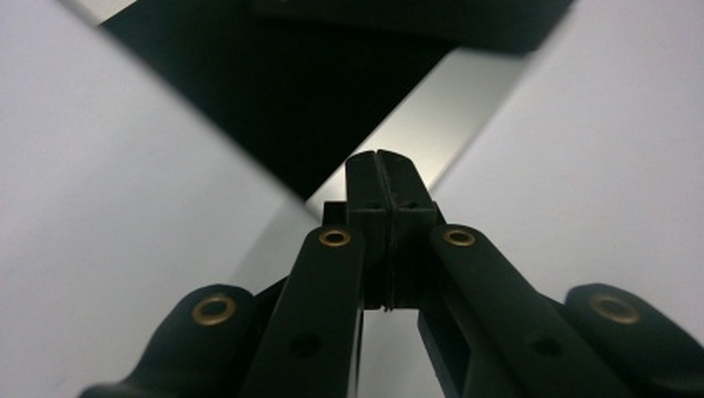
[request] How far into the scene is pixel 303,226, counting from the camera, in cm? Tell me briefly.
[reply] Estimated at 12.3 cm.
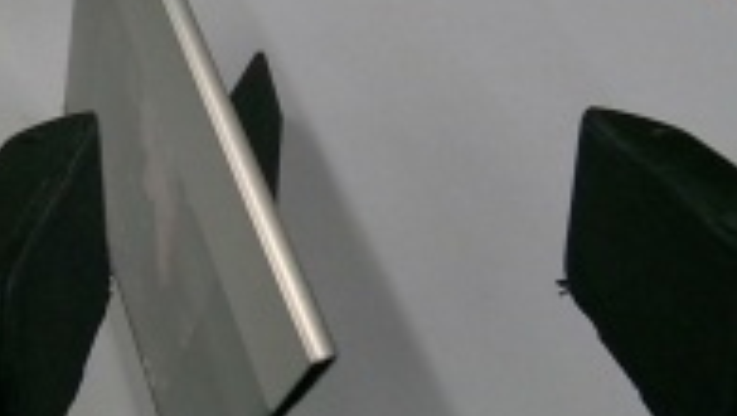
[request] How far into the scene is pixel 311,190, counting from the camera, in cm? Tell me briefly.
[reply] Estimated at 33.5 cm.
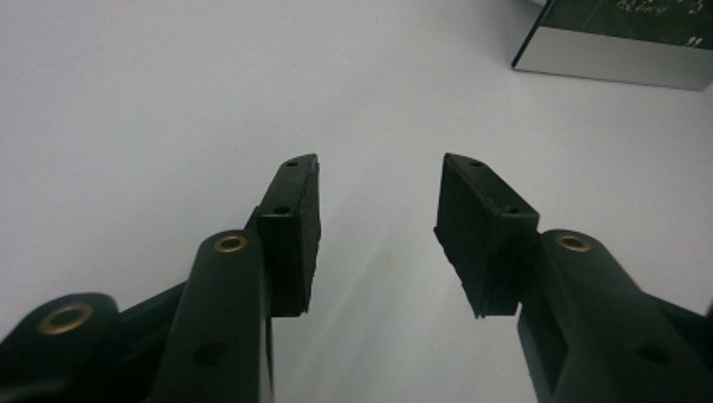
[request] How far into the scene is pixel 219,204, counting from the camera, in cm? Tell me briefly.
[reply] Estimated at 16.0 cm.
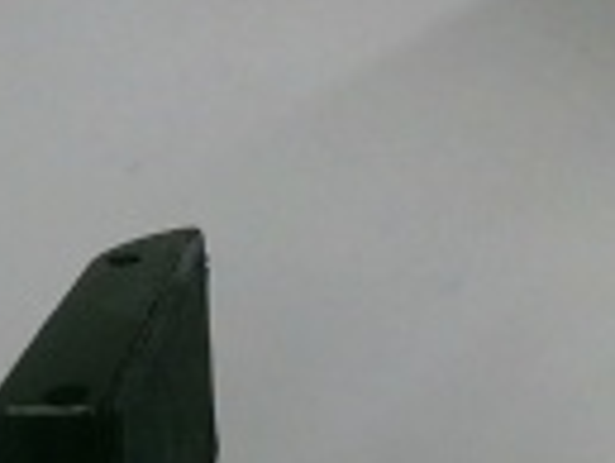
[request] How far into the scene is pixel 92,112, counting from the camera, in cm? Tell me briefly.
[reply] Estimated at 20.9 cm.
